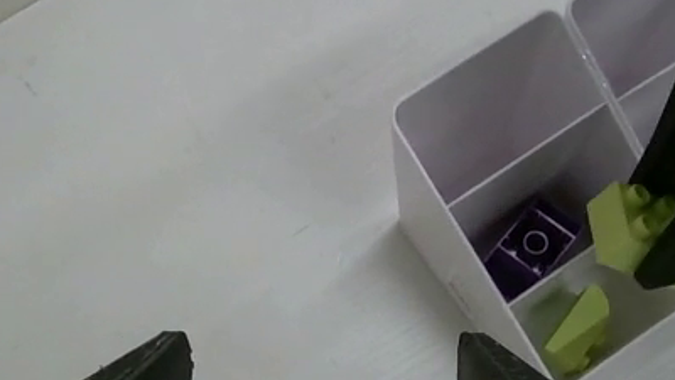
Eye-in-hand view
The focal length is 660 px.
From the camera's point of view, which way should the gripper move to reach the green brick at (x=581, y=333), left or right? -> right
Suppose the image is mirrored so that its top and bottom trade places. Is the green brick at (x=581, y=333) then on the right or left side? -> right
